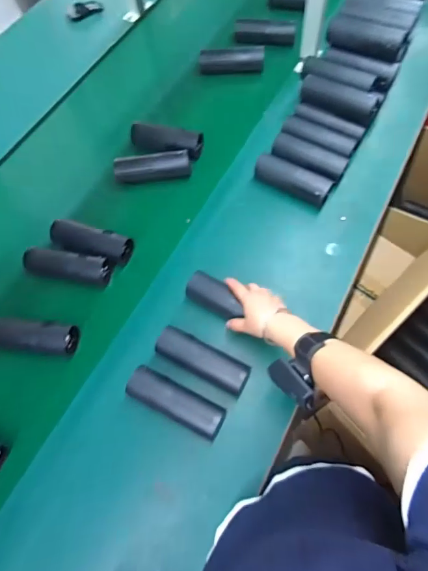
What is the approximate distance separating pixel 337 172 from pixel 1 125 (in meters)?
1.28

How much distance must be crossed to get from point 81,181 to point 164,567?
1.08m

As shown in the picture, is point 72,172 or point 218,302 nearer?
point 218,302

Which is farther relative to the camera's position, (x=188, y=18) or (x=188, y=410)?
(x=188, y=18)

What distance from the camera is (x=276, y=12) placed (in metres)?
1.06

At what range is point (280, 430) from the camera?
617 mm

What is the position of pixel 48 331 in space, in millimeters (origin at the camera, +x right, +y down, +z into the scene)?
(-286, 77, 663)

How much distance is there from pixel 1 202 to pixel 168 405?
2.619ft

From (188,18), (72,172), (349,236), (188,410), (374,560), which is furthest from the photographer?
(188,18)

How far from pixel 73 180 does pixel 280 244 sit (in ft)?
2.62

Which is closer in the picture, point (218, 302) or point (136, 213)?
point (218, 302)

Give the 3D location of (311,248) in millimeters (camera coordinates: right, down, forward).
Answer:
(204, -78, 760)

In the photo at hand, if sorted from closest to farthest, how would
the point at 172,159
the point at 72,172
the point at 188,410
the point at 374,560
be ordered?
the point at 374,560 < the point at 188,410 < the point at 172,159 < the point at 72,172

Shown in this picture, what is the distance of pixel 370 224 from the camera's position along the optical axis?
74.0 centimetres

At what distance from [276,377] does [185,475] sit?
0.851ft

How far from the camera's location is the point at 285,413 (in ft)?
2.03

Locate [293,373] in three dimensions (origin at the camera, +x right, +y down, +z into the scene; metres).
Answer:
(0.105, 0.115, 0.492)

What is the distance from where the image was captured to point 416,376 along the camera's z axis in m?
0.92

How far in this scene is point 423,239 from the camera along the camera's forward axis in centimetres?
107.1

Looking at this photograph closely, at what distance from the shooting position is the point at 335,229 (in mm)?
756

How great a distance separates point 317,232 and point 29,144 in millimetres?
893

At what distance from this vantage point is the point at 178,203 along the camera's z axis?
88.6cm

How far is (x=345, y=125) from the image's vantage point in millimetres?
772
